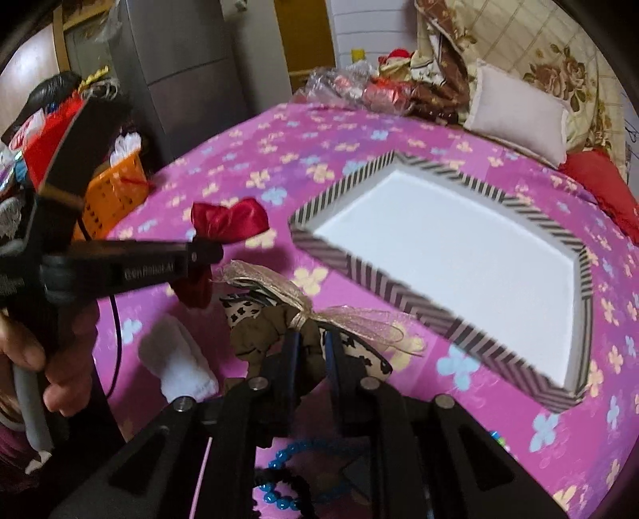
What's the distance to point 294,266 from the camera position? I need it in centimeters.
25.3 centimeters
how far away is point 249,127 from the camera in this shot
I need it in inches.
24.7 inches
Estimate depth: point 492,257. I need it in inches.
8.5 inches
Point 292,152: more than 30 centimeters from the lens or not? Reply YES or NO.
YES
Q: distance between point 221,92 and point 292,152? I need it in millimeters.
1054 millimeters
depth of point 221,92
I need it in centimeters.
102.7 centimeters
